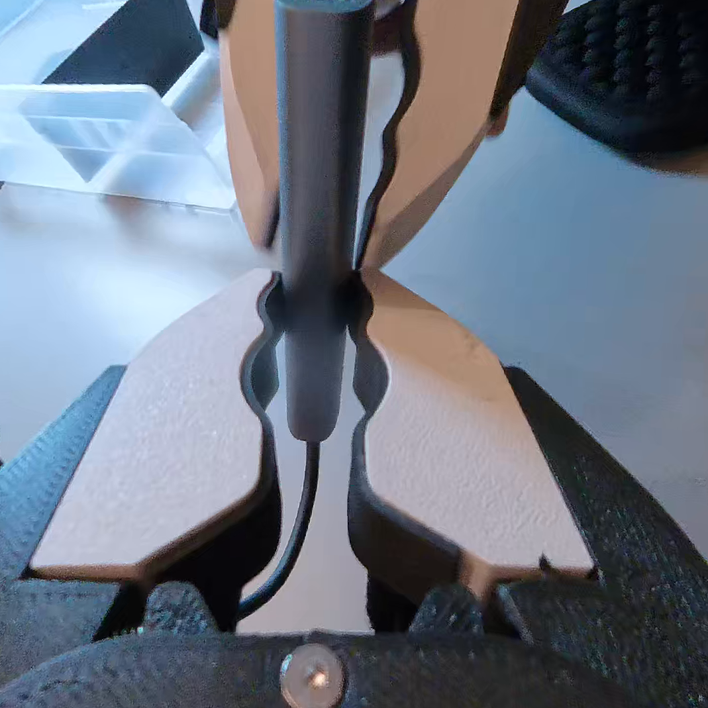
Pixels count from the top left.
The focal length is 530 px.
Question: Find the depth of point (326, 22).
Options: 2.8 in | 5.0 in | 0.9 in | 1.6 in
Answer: 2.8 in

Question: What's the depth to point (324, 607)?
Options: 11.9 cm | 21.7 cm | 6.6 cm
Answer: 21.7 cm

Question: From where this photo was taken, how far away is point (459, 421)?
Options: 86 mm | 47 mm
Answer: 86 mm

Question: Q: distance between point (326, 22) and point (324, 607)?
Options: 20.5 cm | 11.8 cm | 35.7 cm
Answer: 20.5 cm

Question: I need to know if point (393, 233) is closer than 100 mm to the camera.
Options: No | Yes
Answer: No

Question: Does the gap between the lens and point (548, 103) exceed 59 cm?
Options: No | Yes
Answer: No

